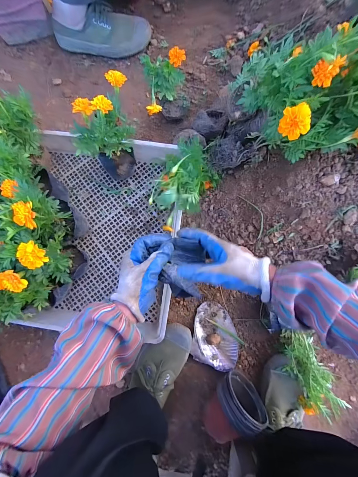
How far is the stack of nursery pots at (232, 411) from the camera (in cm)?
44.5
